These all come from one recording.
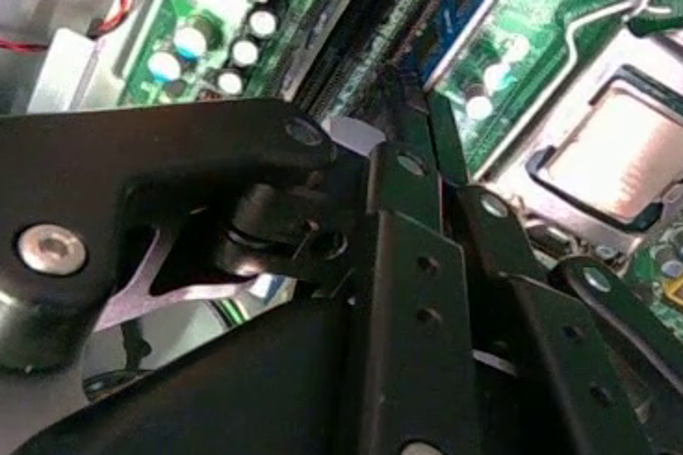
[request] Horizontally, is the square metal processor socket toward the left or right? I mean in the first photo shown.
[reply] Right
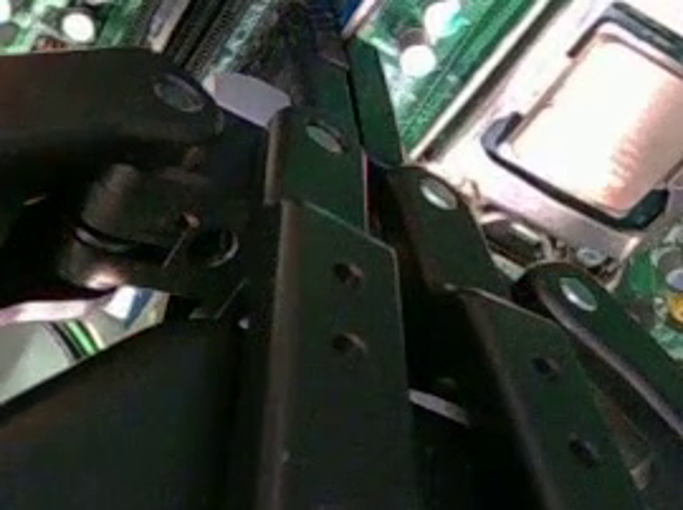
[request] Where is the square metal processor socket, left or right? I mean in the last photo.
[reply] Right
